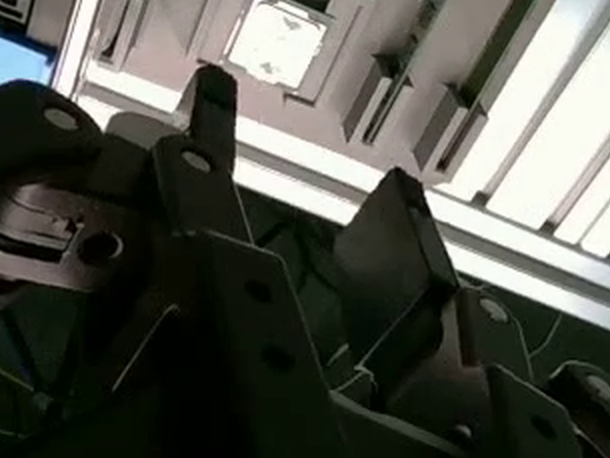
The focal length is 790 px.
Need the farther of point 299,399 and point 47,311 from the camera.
point 47,311
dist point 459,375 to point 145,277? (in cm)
approx. 4.6 cm
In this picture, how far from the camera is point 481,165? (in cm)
approx. 39.1 cm
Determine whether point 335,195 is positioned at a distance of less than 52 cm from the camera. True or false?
true
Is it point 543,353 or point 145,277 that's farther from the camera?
point 543,353
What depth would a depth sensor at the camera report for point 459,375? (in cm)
approx. 11.2 cm
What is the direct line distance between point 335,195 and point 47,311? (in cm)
approx. 109.4 cm
